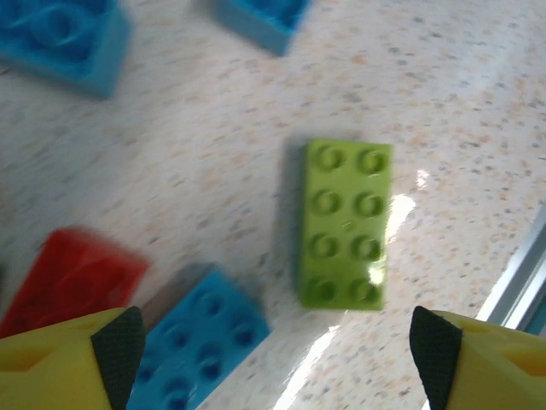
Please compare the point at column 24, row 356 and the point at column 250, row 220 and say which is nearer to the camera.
the point at column 24, row 356

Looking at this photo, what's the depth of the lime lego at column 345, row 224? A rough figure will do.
12 cm

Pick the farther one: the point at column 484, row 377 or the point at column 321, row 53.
the point at column 321, row 53

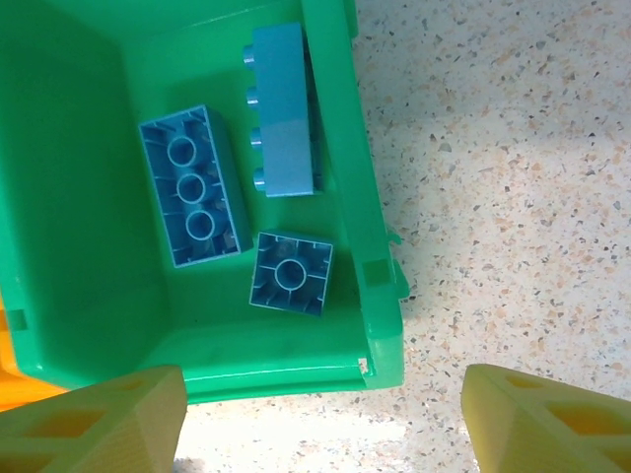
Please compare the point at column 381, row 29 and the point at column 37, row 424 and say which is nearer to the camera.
the point at column 37, row 424

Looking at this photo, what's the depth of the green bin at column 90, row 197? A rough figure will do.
15 cm

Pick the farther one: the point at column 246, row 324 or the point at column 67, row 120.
the point at column 246, row 324

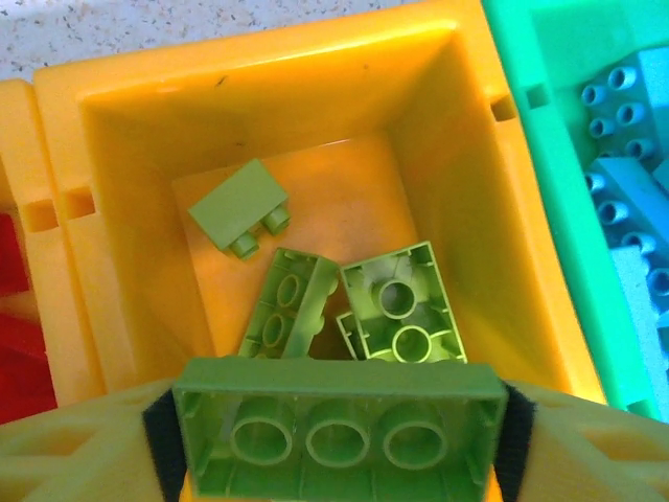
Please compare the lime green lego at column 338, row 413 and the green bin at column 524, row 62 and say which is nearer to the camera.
the lime green lego

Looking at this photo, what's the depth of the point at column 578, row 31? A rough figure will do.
15 cm

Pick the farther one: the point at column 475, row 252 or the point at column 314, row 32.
the point at column 475, row 252

